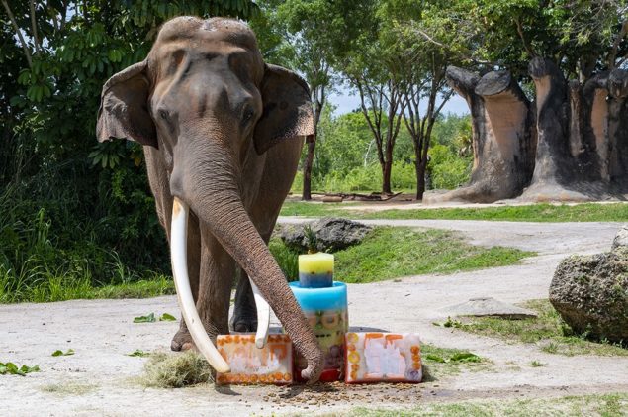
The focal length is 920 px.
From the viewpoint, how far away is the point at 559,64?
2555 cm

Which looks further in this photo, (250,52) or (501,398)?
(250,52)

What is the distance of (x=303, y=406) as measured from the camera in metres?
4.37

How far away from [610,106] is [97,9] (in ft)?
50.3

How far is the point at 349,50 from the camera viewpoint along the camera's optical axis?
103 feet

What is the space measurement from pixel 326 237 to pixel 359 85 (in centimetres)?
2008

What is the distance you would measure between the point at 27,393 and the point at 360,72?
29332 mm

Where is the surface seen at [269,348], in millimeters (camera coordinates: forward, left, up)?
(4859, 234, -733)

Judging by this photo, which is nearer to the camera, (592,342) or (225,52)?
(225,52)

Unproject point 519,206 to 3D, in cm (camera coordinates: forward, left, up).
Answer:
(2047, -455, 4)

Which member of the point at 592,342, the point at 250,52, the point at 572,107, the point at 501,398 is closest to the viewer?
the point at 501,398

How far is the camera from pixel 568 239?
13.4 metres

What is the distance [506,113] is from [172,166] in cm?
2005

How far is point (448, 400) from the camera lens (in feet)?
14.8

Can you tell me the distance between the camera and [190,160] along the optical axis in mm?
4859

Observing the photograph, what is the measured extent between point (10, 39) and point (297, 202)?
1933 cm

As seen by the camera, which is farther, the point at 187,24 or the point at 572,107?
the point at 572,107

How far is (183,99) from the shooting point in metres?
5.00

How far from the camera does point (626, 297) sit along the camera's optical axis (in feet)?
20.3

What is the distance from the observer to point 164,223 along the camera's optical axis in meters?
5.96

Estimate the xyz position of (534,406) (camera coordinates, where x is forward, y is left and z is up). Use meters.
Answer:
(4.30, -1.02, -0.92)

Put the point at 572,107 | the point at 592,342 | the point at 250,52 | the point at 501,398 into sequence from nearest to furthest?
the point at 501,398, the point at 250,52, the point at 592,342, the point at 572,107

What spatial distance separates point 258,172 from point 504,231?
9.35 metres
